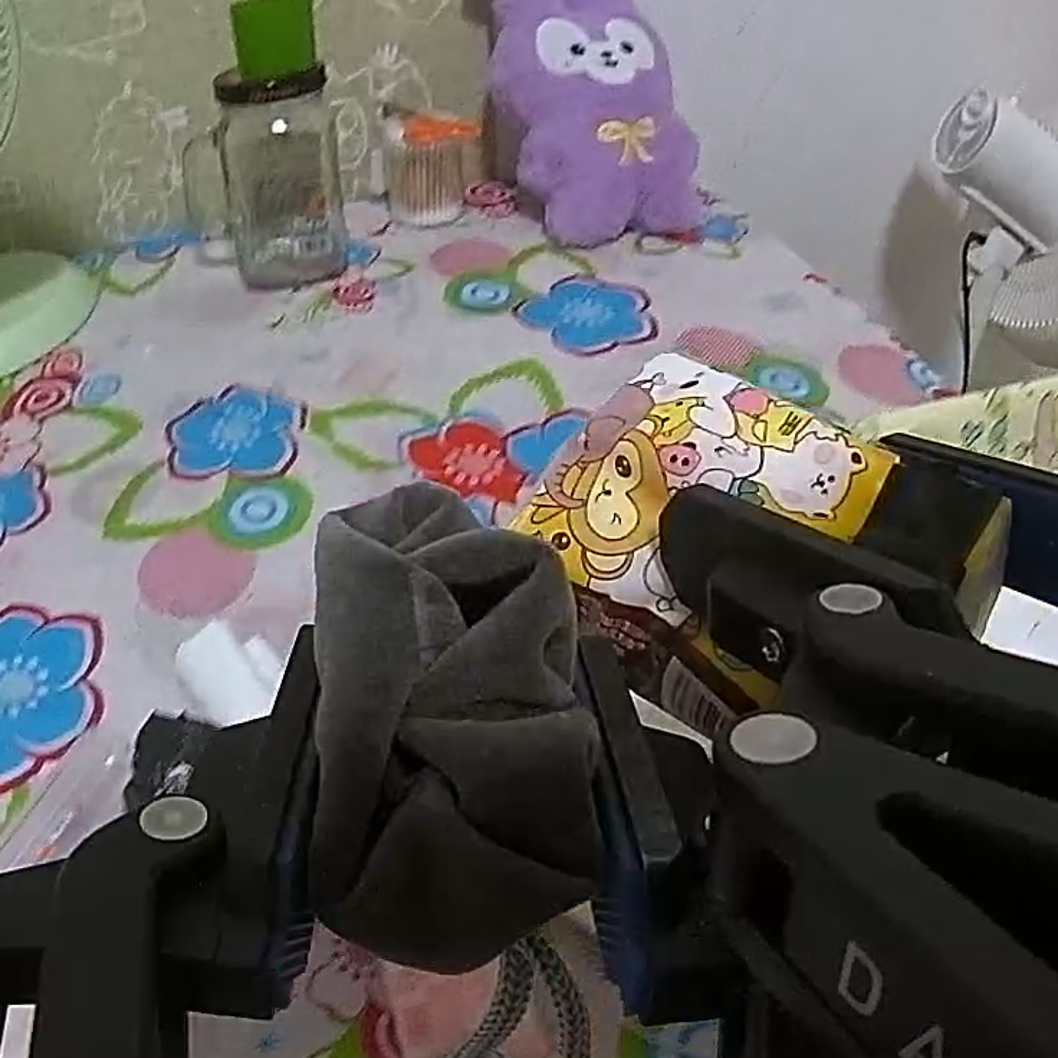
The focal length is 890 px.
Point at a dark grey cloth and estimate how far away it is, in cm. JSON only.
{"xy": [456, 741], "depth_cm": 8.3}
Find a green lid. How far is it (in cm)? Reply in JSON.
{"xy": [273, 28], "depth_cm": 48.3}
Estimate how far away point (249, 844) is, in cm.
7.4
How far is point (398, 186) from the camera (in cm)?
62.8
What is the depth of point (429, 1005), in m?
0.212
